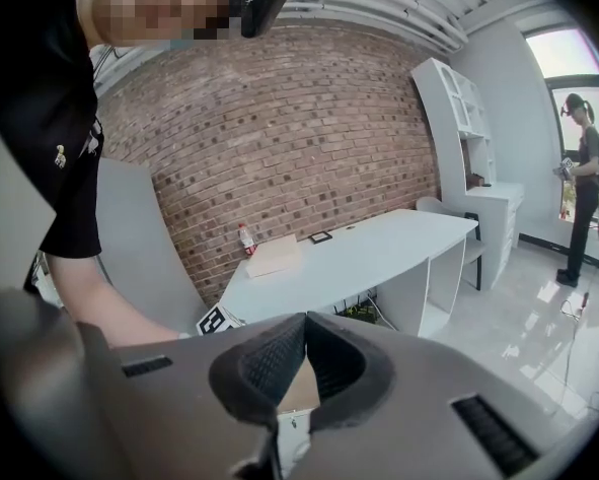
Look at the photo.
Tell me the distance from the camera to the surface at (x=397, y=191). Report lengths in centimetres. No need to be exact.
104 cm

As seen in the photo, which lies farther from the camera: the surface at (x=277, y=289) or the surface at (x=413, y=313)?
the surface at (x=413, y=313)

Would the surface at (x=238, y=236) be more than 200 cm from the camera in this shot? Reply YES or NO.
NO

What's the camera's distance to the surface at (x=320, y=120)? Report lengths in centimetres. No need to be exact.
83 cm

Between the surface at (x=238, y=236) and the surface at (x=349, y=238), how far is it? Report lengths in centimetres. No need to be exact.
67 cm

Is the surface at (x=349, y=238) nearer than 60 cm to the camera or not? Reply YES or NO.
NO

